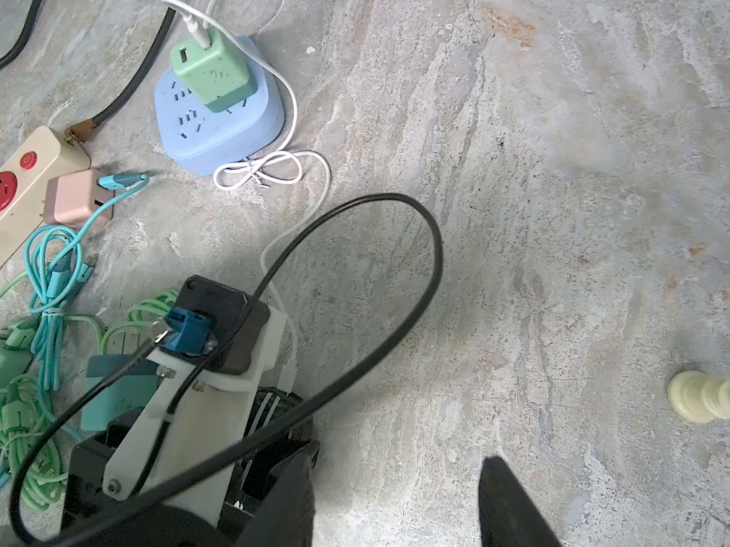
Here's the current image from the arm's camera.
Is the green charger narrow enough for the robot's fingers, which open to 2.9 inches?
A: Yes B: No
A
Left or right: in which direction does the blue power hub need to move to be horizontally centred, with the camera kept still?
A: left B: right
B
how far and which way, in camera directions (left/right, up/down, forward/back), is the blue power hub located at (231, 140) from the green charger located at (213, 71)?
A: right 0.1 inches, then down 1.6 inches, then forward 1.2 inches B: right 0.1 inches, then up 1.6 inches, then forward 1.2 inches
A
